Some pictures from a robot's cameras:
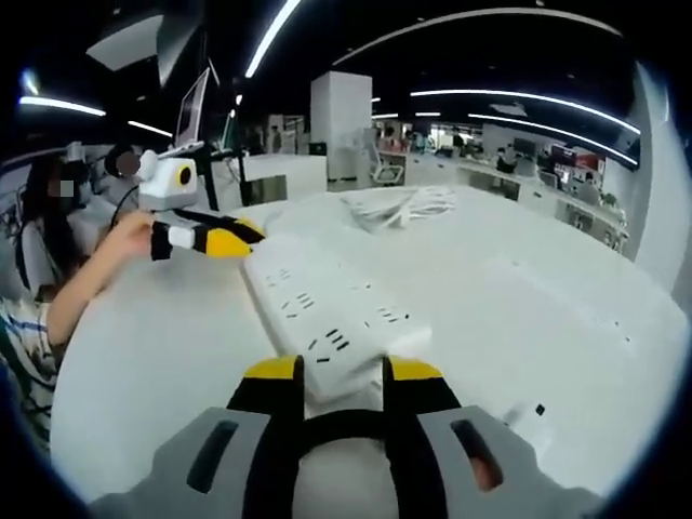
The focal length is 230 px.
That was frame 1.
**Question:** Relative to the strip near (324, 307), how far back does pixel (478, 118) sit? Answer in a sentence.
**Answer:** Pixel (478, 118) is farther by 3382 mm.

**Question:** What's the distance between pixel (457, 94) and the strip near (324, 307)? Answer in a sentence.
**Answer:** My estimate is 5641 mm.

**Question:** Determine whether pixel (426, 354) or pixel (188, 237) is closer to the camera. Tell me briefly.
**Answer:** Should be pixel (426, 354).

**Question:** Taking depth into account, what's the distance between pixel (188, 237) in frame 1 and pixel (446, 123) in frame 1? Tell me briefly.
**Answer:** Approximately 5544 mm.

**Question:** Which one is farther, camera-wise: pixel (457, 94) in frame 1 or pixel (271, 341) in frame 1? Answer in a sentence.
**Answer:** Pixel (457, 94) in frame 1 is more distant.

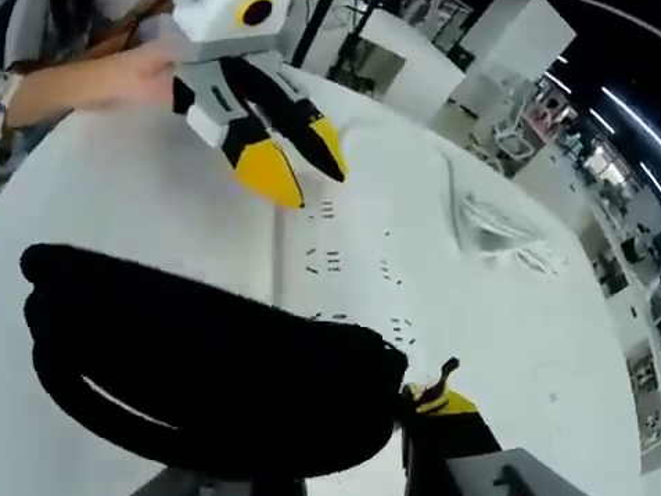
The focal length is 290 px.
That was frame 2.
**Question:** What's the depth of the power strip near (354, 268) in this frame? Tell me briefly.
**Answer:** 232 mm or so.

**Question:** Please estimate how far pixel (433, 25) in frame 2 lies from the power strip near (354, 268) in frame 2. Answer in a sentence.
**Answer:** The distance is about 5327 mm.

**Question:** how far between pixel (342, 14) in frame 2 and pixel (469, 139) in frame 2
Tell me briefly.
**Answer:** About 2266 mm.

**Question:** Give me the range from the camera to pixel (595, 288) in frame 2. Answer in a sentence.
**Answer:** The camera is 569 mm from pixel (595, 288) in frame 2.

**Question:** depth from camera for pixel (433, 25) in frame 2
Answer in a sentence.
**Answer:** I'd say 3643 mm.

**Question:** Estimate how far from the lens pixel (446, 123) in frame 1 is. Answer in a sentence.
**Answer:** Its depth is about 4127 mm.

